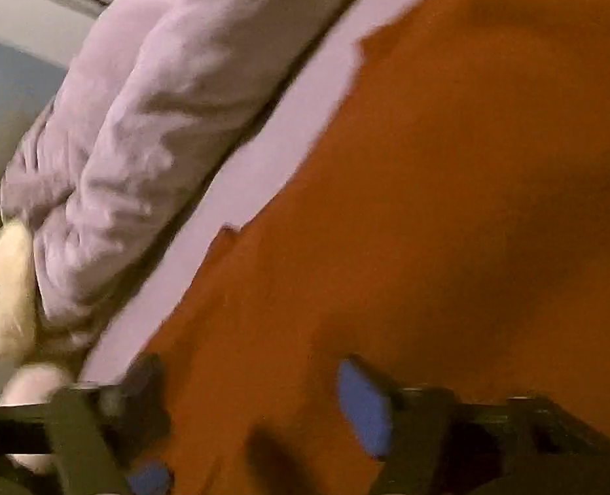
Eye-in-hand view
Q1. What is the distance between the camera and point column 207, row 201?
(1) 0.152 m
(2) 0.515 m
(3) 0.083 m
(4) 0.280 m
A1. 2

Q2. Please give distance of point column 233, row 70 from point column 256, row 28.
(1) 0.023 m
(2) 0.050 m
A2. 2

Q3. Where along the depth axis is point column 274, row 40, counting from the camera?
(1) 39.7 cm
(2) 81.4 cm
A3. 1

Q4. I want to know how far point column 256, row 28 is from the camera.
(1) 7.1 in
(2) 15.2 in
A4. 2

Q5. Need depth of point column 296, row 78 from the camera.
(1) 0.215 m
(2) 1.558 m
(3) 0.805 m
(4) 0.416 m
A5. 4

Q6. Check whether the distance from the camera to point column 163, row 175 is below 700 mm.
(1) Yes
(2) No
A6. 1

